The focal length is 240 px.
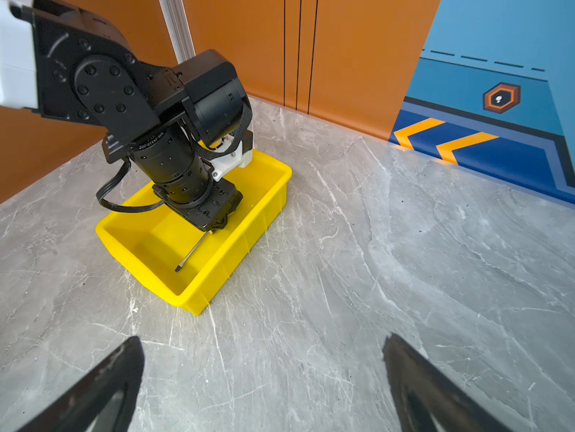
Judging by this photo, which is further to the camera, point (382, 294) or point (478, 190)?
point (478, 190)

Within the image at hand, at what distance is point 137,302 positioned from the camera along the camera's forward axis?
1.079 feet

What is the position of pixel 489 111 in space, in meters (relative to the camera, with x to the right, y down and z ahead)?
(0.333, -0.163, 0.434)

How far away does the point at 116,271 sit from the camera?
0.35 meters

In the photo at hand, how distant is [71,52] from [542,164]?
0.64 metres

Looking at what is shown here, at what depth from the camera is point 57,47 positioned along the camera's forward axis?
13.4 cm

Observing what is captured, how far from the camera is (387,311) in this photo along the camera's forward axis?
331mm

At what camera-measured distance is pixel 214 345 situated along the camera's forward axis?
30.3 cm

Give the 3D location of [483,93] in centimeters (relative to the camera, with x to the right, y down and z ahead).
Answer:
(31.6, -18.8, 42.3)

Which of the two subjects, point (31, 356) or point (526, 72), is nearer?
point (31, 356)

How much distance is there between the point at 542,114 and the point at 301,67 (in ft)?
1.39

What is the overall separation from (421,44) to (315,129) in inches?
8.95

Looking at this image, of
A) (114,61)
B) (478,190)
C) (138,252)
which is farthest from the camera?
(478,190)

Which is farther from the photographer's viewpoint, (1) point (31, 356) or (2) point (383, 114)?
(2) point (383, 114)

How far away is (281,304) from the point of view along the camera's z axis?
0.33 metres

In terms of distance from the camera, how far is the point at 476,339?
0.32m

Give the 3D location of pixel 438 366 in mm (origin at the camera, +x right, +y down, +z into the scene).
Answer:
(168, 158, 298)

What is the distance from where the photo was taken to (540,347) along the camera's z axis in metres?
0.31

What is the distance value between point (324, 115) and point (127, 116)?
20.05 inches

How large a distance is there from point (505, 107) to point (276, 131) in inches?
15.68

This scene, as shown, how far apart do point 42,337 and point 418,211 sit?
580 mm

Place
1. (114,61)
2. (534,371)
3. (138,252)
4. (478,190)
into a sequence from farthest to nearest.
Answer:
(478,190), (138,252), (534,371), (114,61)

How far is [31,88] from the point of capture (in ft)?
0.45
